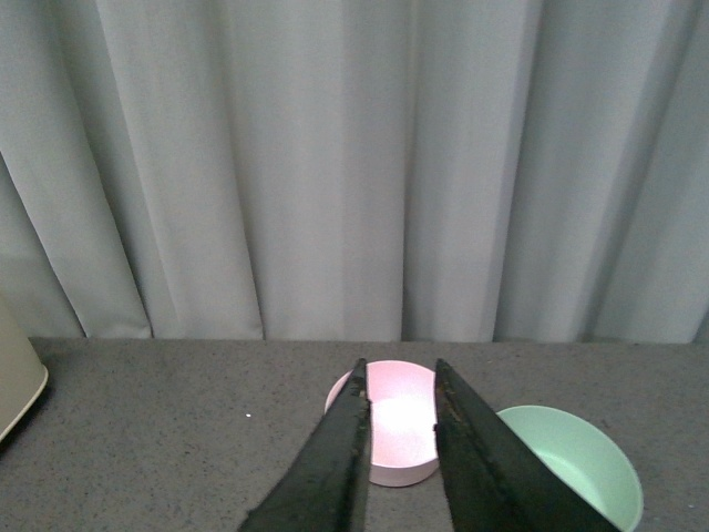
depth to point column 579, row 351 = 52.0 cm.
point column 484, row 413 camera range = 8.0 cm.
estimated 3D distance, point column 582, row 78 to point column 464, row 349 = 31.0 cm.
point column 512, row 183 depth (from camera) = 43.7 cm.
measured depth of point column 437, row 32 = 38.8 cm.
